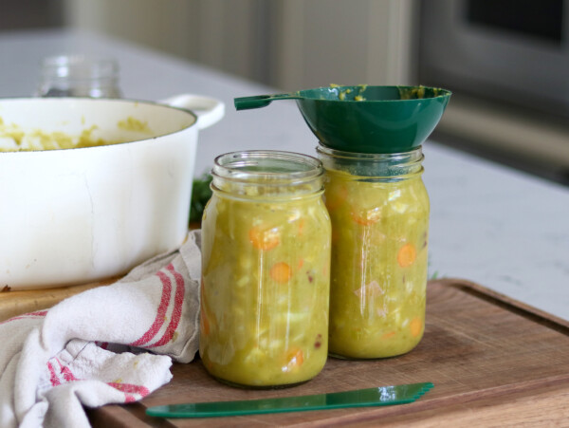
- How wide is the glass mason jar located at column 266, row 270, so I know how far to open the claw (cm)?
- 9 cm
- What's the camera's distance to the pot handle located at column 199, row 107 (cm)?
- 129 cm
- Ignoring perspective, which is bigger, the green plastic spatula on cutting board located at column 294, row 402 or the glass mason jar located at column 266, row 270?
- the green plastic spatula on cutting board
- please estimate depth for the green plastic spatula on cutting board located at column 294, row 402
Measure in cm.
- 90 cm
